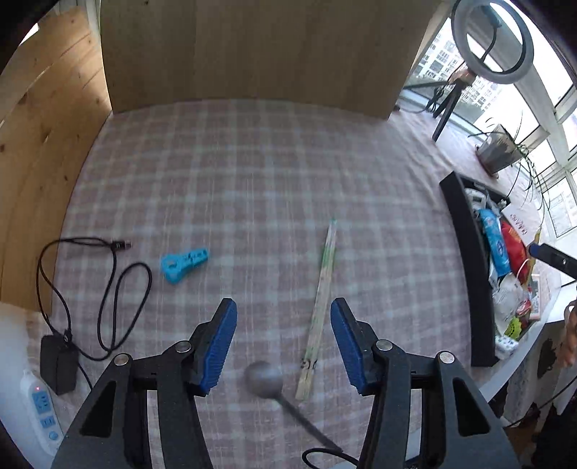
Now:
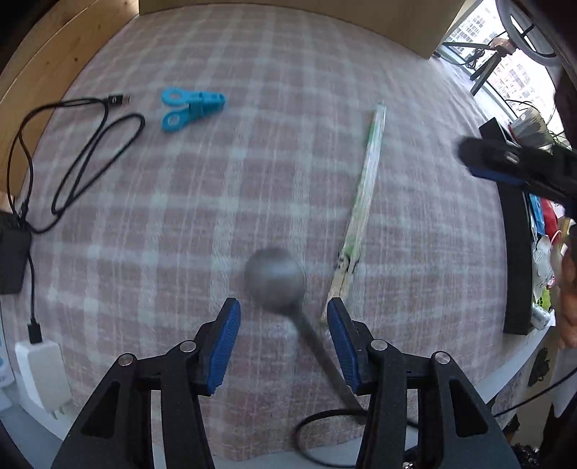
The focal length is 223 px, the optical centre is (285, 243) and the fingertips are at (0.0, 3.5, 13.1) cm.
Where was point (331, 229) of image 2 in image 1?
[296, 343]
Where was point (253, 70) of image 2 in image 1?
[224, 209]
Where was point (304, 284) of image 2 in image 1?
[282, 379]
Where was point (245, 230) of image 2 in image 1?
[240, 352]
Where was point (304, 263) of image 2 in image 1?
[281, 367]
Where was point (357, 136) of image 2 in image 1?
[312, 261]
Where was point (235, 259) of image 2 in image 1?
[237, 370]
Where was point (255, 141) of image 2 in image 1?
[236, 288]
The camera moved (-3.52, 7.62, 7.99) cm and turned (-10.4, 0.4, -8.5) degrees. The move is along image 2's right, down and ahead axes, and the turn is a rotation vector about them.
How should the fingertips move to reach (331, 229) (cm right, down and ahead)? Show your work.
Same point in image 1: (296, 343)
Lens distortion: too large to triangulate
Depth by eye ≈ 15.4 cm
Right of the camera = (x - centre x) * depth / focal length = (331 - 285) * 15.4 / 223 = 3.2 cm
Down from the camera = (y - centre y) * depth / focal length = (229 - 243) * 15.4 / 223 = -1.0 cm
Offset = (right, down, depth) - fingertips = (3.2, -1.0, 15.4) - (0.0, 3.5, 13.1) = (3.2, -4.5, 2.3) cm
Between the fingers? no
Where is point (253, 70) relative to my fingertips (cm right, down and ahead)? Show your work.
Same point in image 1: (224, 209)
Lens distortion: too large to triangulate
Depth by eye ≈ 17.8 cm
Right of the camera ≈ -3.3 cm
Down from the camera ≈ -17.9 cm
Offset = (right, down, depth) - fingertips = (-3.3, -17.9, 17.8) - (0.0, 3.5, 13.1) = (-3.3, -21.4, 4.7) cm
Between the fingers? no
